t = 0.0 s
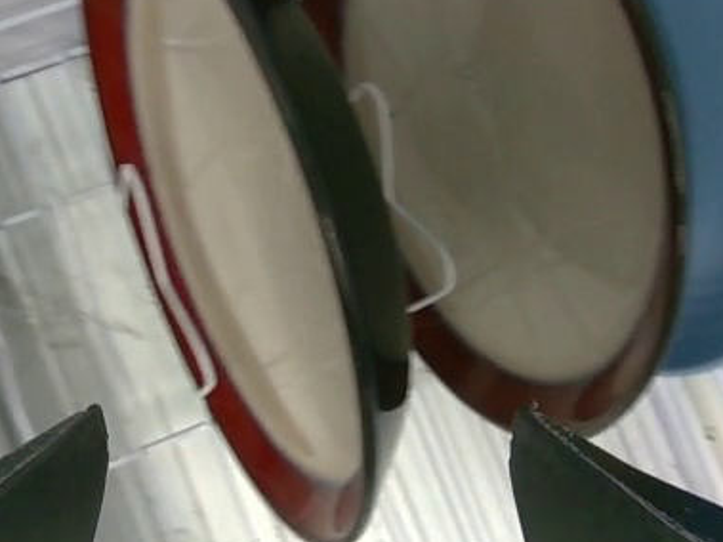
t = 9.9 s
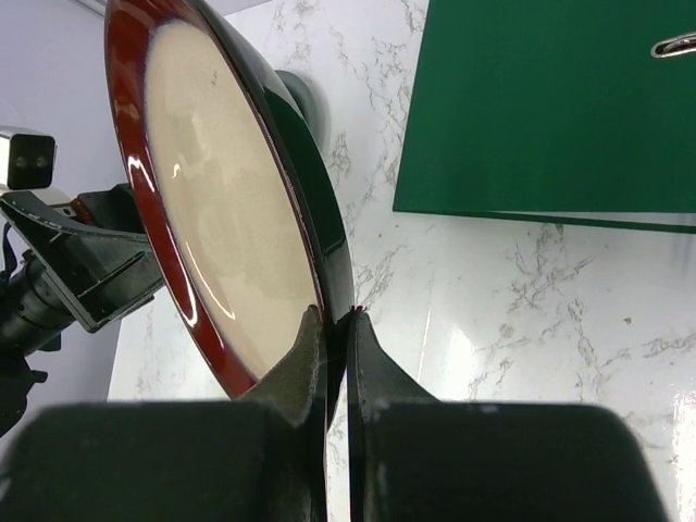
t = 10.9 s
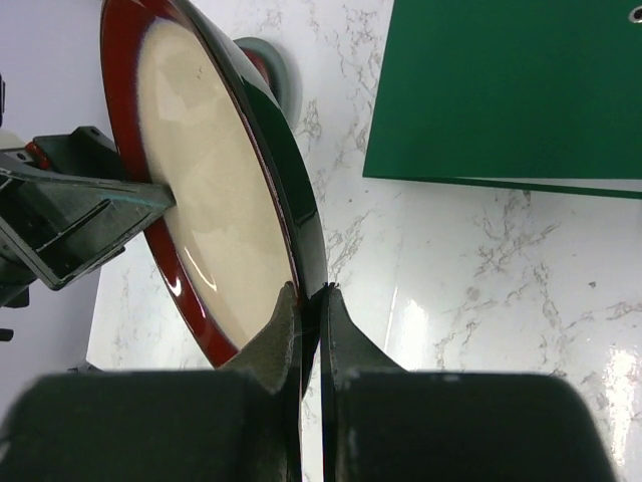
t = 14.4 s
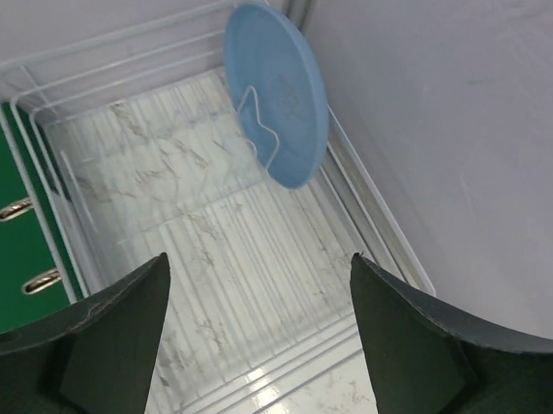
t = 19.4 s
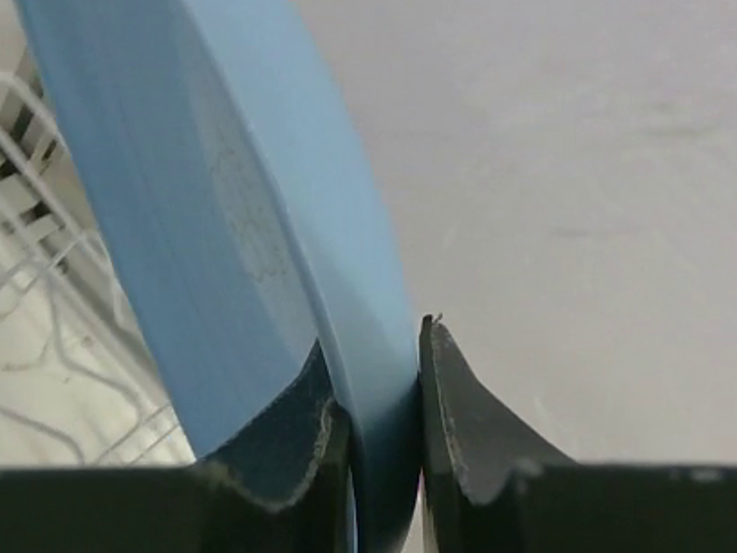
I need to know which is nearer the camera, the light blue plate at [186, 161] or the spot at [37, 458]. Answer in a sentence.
Looking at the light blue plate at [186, 161] and the spot at [37, 458], what sits nearer the lens is the light blue plate at [186, 161].
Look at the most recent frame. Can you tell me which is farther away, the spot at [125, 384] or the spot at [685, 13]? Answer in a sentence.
From the camera's viewpoint, the farther of the spot at [125, 384] and the spot at [685, 13] is the spot at [125, 384].
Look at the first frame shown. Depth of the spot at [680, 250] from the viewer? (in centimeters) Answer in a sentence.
The z-distance from the camera to the spot at [680, 250] is 17.3 cm.
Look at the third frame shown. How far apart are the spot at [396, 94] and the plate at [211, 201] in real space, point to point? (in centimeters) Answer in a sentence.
From the spot at [396, 94] to the plate at [211, 201] it is 29.9 cm.
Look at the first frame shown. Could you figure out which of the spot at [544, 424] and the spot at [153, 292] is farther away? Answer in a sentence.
Of the spot at [544, 424] and the spot at [153, 292], the one farther from the camera is the spot at [153, 292].
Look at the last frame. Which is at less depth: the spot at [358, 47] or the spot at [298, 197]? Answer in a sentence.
Depth-wise, of the spot at [358, 47] and the spot at [298, 197], the nearer is the spot at [298, 197].
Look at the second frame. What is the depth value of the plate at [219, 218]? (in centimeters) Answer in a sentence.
Along the camera's viewing axis, the plate at [219, 218] is 21.6 cm out.
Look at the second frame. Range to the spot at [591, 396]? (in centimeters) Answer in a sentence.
The z-distance from the camera to the spot at [591, 396] is 35.0 cm.
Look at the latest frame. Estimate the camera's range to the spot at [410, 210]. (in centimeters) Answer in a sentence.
The spot at [410, 210] has a depth from the camera of 33.4 cm.
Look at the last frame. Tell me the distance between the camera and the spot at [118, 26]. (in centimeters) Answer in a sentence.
The distance between the lens and the spot at [118, 26] is 20.2 cm.
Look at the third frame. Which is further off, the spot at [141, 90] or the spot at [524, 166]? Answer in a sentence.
As for the spot at [141, 90] and the spot at [524, 166], the farther away is the spot at [524, 166].
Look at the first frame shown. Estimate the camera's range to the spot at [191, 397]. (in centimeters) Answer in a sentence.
From the look of it, the spot at [191, 397] is 32.9 cm from the camera.
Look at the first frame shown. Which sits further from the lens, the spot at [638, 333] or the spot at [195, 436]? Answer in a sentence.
Comparing how far the spot at [195, 436] and the spot at [638, 333] are from the camera, the farther is the spot at [195, 436].
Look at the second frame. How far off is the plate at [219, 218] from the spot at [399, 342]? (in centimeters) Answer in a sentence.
The distance of the spot at [399, 342] from the plate at [219, 218] is about 28.9 cm.
